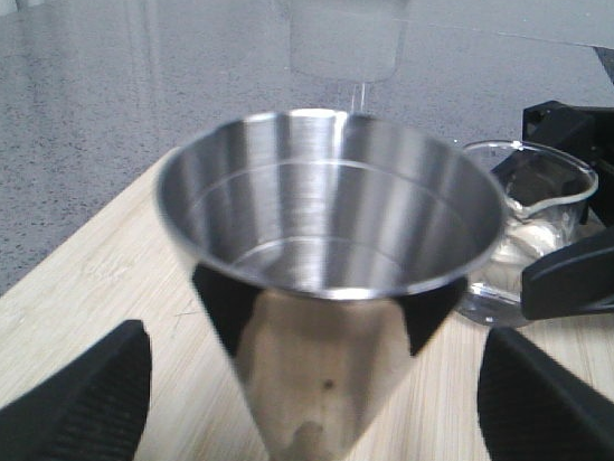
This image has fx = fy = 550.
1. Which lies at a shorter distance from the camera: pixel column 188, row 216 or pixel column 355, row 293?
pixel column 355, row 293
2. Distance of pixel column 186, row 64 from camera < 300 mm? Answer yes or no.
No
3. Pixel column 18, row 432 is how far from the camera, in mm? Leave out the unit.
75
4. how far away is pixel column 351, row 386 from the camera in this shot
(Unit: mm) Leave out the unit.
78
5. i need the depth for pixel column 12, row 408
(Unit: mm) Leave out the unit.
80
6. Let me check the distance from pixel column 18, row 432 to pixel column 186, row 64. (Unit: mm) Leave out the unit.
468
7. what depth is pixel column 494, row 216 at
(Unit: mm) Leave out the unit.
77
